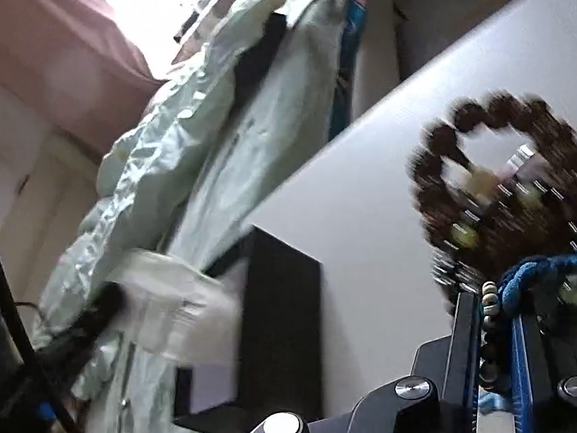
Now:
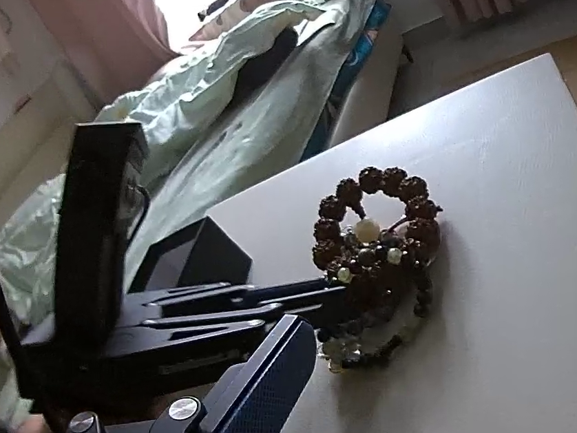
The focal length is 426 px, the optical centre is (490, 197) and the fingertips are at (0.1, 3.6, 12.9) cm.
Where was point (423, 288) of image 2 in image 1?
out of view
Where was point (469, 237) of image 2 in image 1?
out of view
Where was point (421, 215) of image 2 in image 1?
[557, 139]
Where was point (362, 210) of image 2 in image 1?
[465, 158]
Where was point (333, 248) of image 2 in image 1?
[447, 211]
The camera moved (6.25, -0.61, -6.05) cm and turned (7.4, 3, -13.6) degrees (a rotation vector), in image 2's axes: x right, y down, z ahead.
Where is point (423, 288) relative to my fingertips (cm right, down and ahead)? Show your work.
In image 1: out of view, so can't triangulate
Depth by eye ≈ 22.0 cm
Right of the camera = (x - centre x) · depth / focal length = (423 - 490) · 22.0 / 426 = -3.5 cm
Down from the camera = (y - centre y) · depth / focal length = (288 - 197) · 22.0 / 426 = 4.7 cm
Offset = (right, down, depth) - fingertips = (-3.5, 4.7, 22.0) - (0.1, 3.6, 12.9) = (-3.6, 1.1, 9.1) cm
Would the fingertips close on that exact spot? no
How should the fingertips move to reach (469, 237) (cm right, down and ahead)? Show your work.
In image 1: out of view, so can't triangulate
Depth by eye ≈ 24.4 cm
Right of the camera = (x - centre x) · depth / focal length = (469 - 490) · 24.4 / 426 = -1.2 cm
Down from the camera = (y - centre y) · depth / focal length = (237 - 197) · 24.4 / 426 = 2.3 cm
Offset = (right, down, depth) - fingertips = (-1.2, 2.3, 24.4) - (0.1, 3.6, 12.9) = (-1.3, -1.3, 11.5) cm
Would the fingertips close on that exact spot? no
